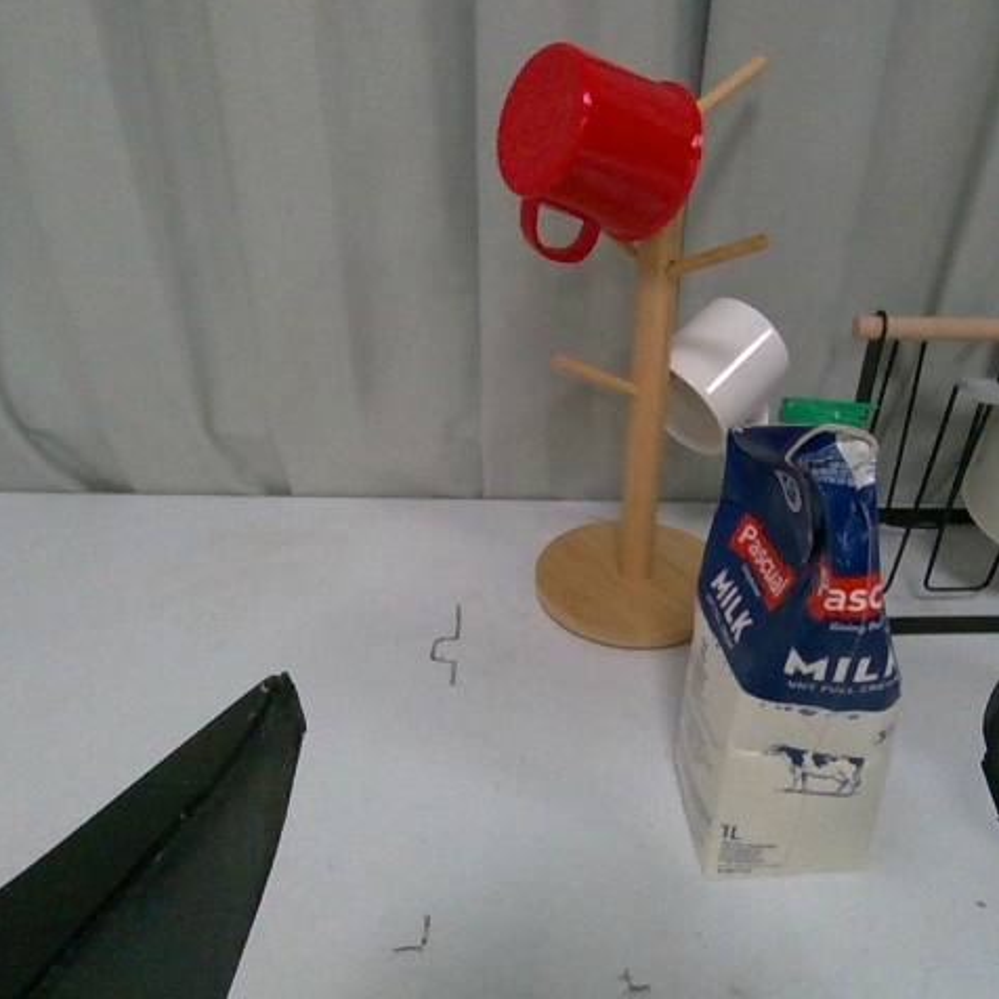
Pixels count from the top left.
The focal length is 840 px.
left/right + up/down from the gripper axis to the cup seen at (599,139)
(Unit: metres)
right: 0.012 metres and up: 0.029 metres

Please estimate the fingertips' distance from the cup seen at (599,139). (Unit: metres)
0.295 metres

